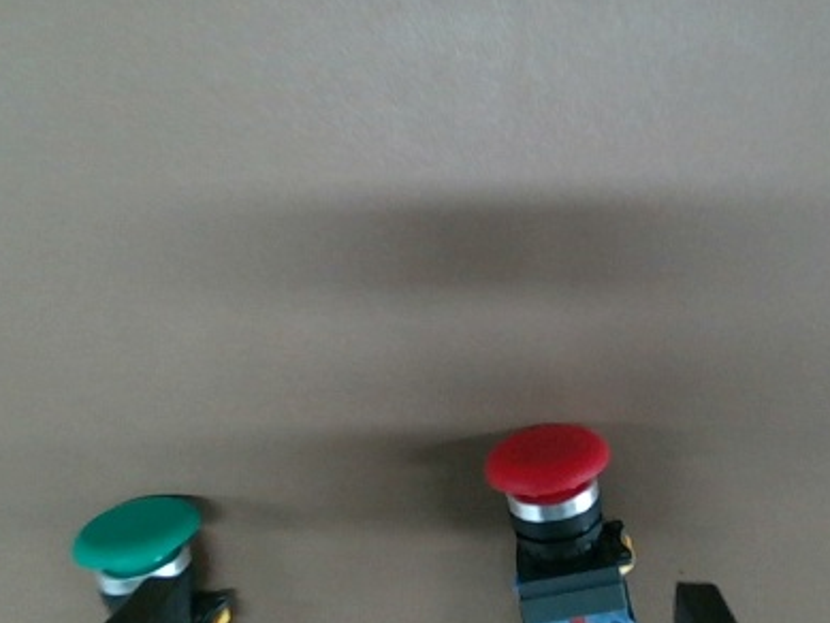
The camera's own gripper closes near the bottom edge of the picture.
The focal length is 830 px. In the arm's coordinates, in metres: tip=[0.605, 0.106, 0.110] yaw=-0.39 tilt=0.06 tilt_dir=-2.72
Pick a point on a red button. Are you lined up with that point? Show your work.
Red button: pixel (557, 538)
Where the gripper would land: (473, 427)
Gap right in the picture ≈ 0.028 m
Gap up in the picture ≈ -0.025 m
Picture right, in the arm's axes = (cos(yaw), sin(yaw)) = (cos(-0.39), sin(-0.39)) = (0.925, -0.380)
Picture up, in the arm's axes = (-sin(yaw), cos(yaw)) = (0.380, 0.925)
Move = gap right × picture right + gap up × picture up = 0.028 × (0.925, -0.380) + (-0.025) × (0.380, 0.925) = (0.016, -0.034) m
Goal = tip + move = (0.605, 0.106) + (0.016, -0.034) = (0.621, 0.072) m
Length of the move = √(0.016² + (-0.034)²) = 0.038 m
Lined up (within 0.02 m)? 0.038 ≥ 0.02, so no
